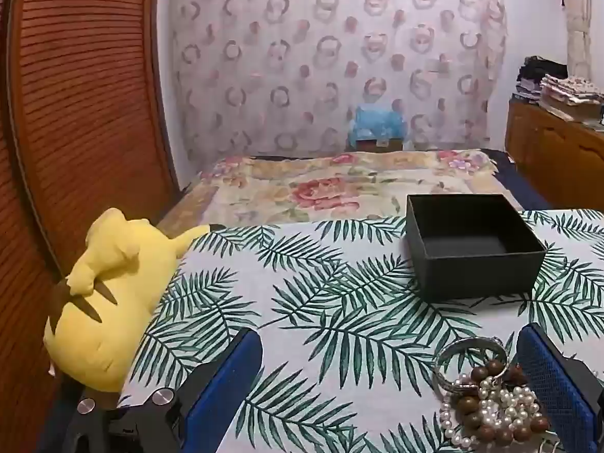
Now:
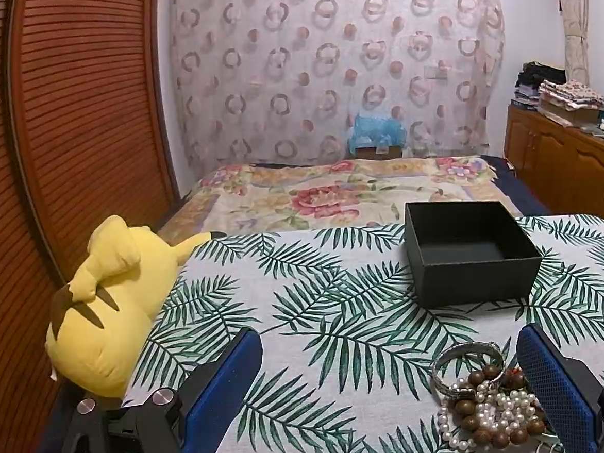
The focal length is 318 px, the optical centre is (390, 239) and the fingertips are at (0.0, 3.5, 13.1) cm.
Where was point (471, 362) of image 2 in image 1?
[474, 358]
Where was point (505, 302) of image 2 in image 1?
[508, 297]
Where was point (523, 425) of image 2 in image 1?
[527, 423]
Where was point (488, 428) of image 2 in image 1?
[491, 425]
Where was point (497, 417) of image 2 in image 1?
[500, 414]
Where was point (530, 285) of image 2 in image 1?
[533, 279]
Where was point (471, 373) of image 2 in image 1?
[474, 369]
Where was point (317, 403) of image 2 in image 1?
[317, 399]
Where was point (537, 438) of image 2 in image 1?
[541, 435]
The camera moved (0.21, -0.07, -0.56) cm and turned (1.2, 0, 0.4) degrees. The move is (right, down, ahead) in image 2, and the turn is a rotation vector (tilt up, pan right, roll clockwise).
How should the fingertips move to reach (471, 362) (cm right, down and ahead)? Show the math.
Same point in image 1: (474, 358)
Lens distortion: small
Corrected for the turn = (474, 358) rotated by (-1.2, 0, -0.4) degrees = (476, 365)
Disparity in x = 476 − 471 = 5 px, too small to triangulate
Estimated depth ≈ 26.3 cm
Right of the camera ≈ 7.3 cm
Down from the camera ≈ 11.0 cm
Offset = (right, down, depth) − fingertips = (7.3, 11.0, 26.3) − (0.0, 3.5, 13.1) = (7.3, 7.5, 13.2) cm
Between the fingers? no
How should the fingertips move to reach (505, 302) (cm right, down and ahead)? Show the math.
Same point in image 1: (508, 297)
Lens distortion: small
Corrected for the turn = (508, 297) rotated by (-1.2, 0, -0.4) degrees = (509, 303)
Disparity in x = 509 − 505 = 4 px, too small to triangulate
Estimated depth ≈ 32.6 cm
Right of the camera ≈ 12.6 cm
Down from the camera ≈ 6.9 cm
Offset = (right, down, depth) − fingertips = (12.6, 6.9, 32.6) − (0.0, 3.5, 13.1) = (12.6, 3.4, 19.5) cm
Between the fingers? no
